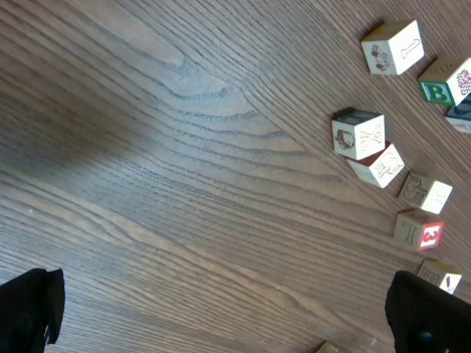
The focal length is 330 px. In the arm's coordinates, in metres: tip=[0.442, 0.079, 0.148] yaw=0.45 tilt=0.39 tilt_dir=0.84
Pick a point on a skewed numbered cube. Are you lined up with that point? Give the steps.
Skewed numbered cube: pixel (391, 45)
Spot straight below the gripper: (134, 156)
Gap right in the image ≈ 0.190 m
Gap up in the image ≈ 0.079 m
Image right, in the arm's axes = (cos(yaw), sin(yaw)) = (cos(0.45), sin(0.45)) = (0.900, 0.435)
Image up, in the arm's axes = (-sin(yaw), cos(yaw)) = (-0.435, 0.900)
Move = gap right × image right + gap up × image up = 0.190 × (0.900, 0.435) + 0.079 × (-0.435, 0.900) = (0.137, 0.154) m
Goal = tip + move = (0.442, 0.079) + (0.137, 0.154) = (0.579, 0.233) m
Distance to move = √(0.137² + 0.154²) = 0.206 m
Lined up (within 0.02 m)? 0.206 ≥ 0.02, so no
